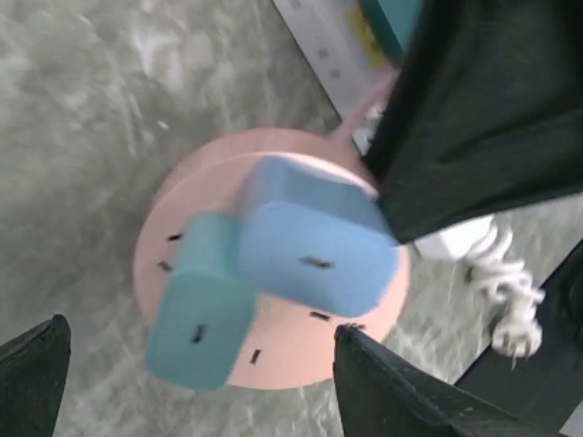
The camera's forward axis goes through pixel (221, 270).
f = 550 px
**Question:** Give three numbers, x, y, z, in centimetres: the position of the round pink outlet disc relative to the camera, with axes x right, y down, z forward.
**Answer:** 2.3, 2.9, 19.5

